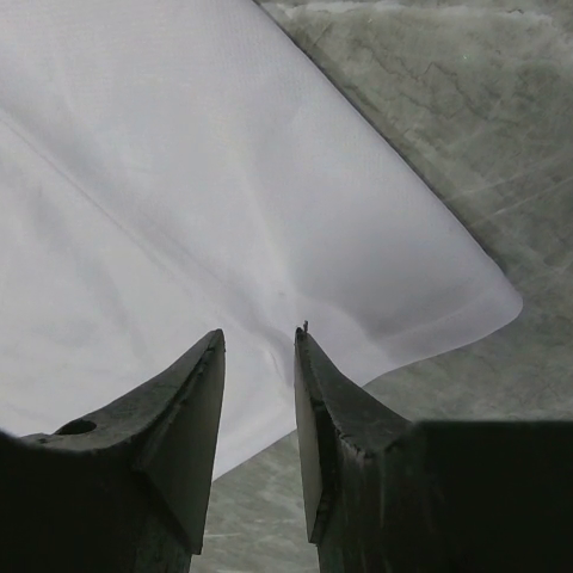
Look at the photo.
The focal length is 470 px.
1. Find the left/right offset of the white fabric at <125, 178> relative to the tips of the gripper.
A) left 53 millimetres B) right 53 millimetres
A
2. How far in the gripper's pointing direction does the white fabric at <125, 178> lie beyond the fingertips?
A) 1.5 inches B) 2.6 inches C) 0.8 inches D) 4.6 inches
B
